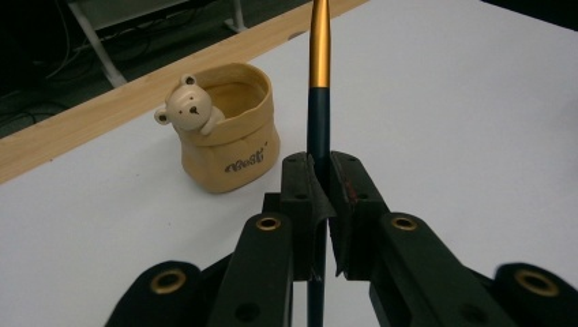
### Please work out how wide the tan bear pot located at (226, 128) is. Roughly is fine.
Approx. 8cm.

